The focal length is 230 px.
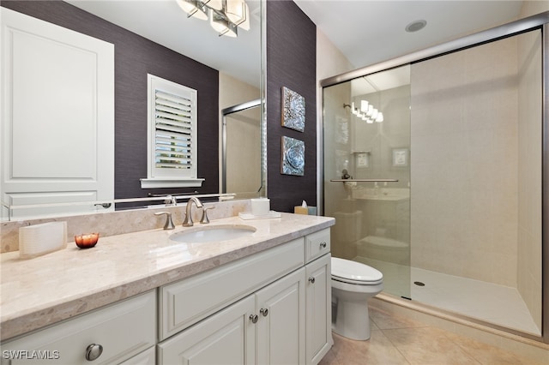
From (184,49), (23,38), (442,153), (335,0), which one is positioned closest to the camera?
(23,38)

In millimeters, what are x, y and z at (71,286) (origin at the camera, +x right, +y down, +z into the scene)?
(-435, 223, 497)

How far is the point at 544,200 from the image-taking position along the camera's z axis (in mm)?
1481

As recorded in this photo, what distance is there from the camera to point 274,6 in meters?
1.80

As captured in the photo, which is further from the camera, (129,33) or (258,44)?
(258,44)

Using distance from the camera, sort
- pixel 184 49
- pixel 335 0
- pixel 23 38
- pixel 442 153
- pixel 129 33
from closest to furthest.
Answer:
pixel 23 38
pixel 129 33
pixel 184 49
pixel 335 0
pixel 442 153

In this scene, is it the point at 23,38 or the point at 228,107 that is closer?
the point at 23,38

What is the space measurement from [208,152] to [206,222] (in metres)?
0.40

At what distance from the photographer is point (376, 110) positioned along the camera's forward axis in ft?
8.21

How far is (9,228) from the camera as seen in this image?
0.74 meters

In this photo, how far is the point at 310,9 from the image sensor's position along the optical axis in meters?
2.10

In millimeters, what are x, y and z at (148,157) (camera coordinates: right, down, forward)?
(-576, -116, 1064)

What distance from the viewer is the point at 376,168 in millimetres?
2516

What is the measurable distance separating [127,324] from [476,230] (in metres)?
3.07

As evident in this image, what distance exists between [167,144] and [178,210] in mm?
335

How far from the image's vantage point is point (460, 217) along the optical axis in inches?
97.7

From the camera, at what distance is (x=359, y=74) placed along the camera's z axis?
2232mm

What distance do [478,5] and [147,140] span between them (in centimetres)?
288

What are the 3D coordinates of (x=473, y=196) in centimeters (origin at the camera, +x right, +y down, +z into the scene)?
(208, 15, 242)

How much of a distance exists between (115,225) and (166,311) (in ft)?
1.77

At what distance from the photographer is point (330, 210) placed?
2.53m

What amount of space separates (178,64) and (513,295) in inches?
125

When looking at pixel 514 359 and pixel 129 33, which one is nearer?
pixel 129 33
